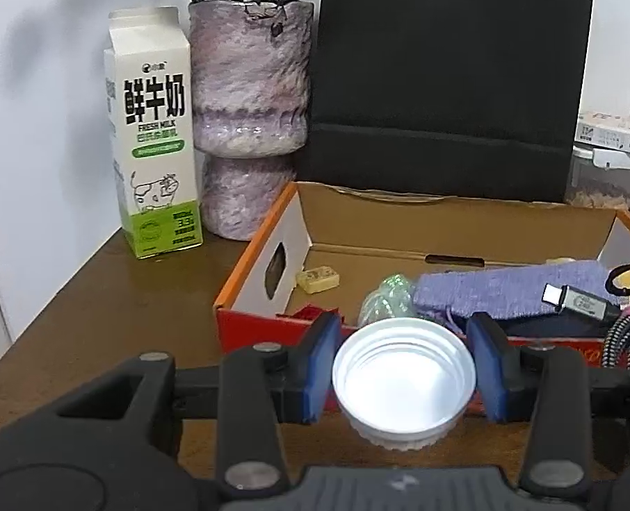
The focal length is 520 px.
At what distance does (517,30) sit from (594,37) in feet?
0.562

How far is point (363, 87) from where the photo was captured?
1.489ft

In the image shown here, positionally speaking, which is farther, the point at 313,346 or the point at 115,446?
the point at 313,346

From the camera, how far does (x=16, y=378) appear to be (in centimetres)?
32.8

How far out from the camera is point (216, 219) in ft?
1.739

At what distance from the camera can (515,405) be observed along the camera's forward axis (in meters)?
0.099

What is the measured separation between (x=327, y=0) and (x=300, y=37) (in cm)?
4.6

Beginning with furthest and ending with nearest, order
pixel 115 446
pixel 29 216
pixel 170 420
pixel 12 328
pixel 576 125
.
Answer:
pixel 12 328, pixel 29 216, pixel 576 125, pixel 170 420, pixel 115 446

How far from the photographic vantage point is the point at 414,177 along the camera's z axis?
1.576 feet

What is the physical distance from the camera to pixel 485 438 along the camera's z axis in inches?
11.50

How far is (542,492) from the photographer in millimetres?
57

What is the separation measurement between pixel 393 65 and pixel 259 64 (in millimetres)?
121

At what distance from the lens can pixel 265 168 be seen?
502 mm

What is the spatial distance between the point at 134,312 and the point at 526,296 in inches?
11.93

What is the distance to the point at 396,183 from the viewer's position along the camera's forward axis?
486mm

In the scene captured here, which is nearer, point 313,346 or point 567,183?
point 313,346

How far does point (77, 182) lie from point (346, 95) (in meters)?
0.414

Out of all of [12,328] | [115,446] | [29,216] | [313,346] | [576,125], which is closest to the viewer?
[115,446]

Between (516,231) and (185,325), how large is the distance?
0.314m

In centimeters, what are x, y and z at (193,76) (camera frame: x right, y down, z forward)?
(-12.0, -16.5, 46.3)

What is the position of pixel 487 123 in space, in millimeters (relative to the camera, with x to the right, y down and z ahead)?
(157, -121, 448)

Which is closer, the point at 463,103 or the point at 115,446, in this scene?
the point at 115,446

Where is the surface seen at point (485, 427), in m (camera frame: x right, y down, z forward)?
(0.102, 0.110, 0.300)
